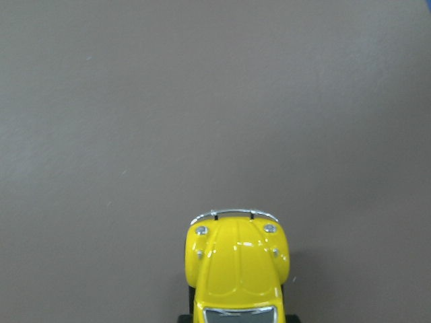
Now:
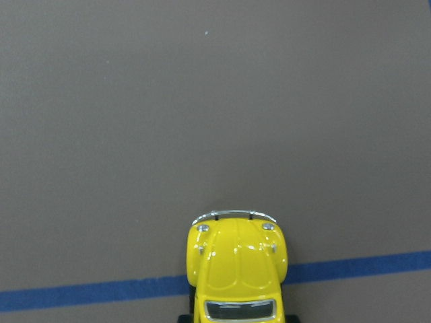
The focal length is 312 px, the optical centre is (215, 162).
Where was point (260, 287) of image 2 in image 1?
moved
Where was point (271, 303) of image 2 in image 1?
moved
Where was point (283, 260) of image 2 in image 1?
moved
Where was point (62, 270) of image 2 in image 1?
out of view
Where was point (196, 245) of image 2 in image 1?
moved
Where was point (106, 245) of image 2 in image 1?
out of view
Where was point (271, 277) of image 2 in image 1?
moved
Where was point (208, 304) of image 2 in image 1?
moved
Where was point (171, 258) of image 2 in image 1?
out of view
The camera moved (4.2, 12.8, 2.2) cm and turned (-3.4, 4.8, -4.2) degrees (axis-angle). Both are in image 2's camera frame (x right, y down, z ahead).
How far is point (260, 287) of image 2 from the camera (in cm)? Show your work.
Same point in image 1: it moved, so can't triangulate
Estimated depth ≈ 12.1 cm
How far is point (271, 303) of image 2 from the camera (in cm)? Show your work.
Same point in image 1: it moved, so can't triangulate
Estimated depth ≈ 11.9 cm
